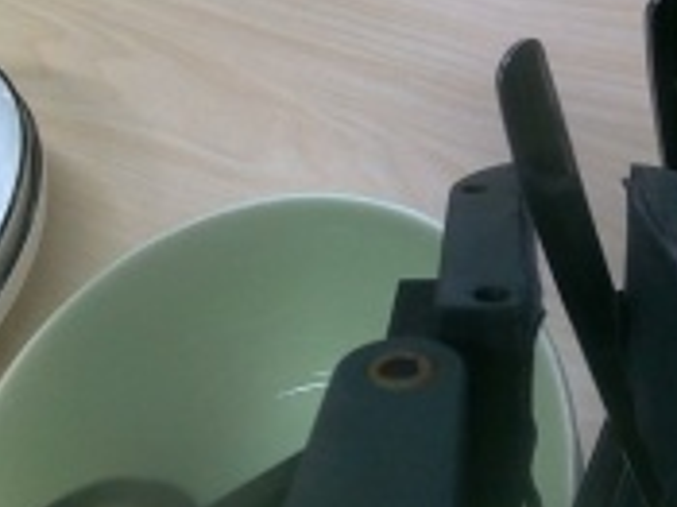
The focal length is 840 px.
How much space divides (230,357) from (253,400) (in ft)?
0.06

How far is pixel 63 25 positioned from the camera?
1.279ft

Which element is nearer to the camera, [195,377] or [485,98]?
[195,377]

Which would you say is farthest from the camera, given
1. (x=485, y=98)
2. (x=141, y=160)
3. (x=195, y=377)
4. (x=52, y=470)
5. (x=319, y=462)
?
(x=141, y=160)

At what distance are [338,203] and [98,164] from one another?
0.571ft

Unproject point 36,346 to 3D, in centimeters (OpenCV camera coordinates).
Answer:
(-6.2, 1.9, 19.5)

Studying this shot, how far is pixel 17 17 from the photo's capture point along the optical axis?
402 mm

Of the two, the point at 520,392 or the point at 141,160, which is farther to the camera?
the point at 141,160

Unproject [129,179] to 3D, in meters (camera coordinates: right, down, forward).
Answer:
(-0.075, -0.028, 0.330)

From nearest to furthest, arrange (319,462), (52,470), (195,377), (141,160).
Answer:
(319,462)
(52,470)
(195,377)
(141,160)

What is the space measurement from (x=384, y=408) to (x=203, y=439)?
0.558 ft

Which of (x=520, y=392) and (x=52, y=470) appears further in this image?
(x=52, y=470)

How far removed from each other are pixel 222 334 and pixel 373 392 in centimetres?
15.1

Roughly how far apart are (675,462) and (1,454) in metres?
0.15

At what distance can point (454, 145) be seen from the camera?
297 millimetres

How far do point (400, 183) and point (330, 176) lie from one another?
0.03 m

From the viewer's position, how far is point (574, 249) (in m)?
0.09

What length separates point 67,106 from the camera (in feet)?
1.19

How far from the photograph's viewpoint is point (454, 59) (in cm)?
31.8

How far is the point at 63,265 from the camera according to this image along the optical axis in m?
0.32

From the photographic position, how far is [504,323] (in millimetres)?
76

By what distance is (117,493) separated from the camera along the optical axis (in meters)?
0.07

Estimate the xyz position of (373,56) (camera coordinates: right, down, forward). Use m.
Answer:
(0.014, -0.078, 0.331)
